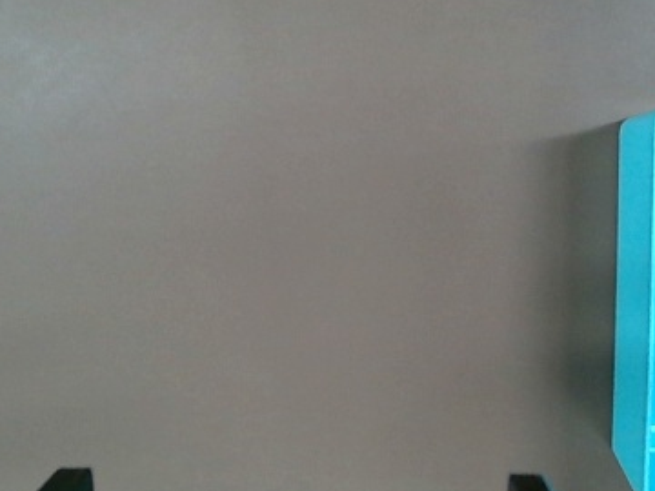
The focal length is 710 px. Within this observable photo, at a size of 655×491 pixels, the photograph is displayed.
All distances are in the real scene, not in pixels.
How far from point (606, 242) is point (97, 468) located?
0.50 m

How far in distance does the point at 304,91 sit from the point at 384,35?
8.1 centimetres

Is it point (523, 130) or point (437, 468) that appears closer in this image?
point (523, 130)

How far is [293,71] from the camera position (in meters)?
0.59

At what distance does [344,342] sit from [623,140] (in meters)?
0.29

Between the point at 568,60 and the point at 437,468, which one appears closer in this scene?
the point at 568,60

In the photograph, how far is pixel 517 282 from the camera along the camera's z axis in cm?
60.4

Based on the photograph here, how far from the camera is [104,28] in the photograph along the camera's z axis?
0.59 meters

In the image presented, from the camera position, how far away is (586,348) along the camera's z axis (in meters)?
0.61

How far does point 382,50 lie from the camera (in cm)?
58.1

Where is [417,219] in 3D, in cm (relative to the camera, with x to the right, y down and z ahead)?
(7.7, -2.3, 60.1)

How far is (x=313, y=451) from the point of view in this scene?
638mm

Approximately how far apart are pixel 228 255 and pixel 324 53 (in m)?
0.19

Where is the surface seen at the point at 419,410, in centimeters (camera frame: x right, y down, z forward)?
(8.2, 14.6, 62.6)

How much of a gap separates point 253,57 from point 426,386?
321mm

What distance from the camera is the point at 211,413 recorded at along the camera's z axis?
25.14 inches

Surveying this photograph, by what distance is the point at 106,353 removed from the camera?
0.64m

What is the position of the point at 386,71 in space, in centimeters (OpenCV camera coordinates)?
(5.0, -14.5, 58.4)

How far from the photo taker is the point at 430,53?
0.58 meters

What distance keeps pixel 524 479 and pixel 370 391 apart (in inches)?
19.47

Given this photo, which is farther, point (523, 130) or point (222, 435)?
point (222, 435)
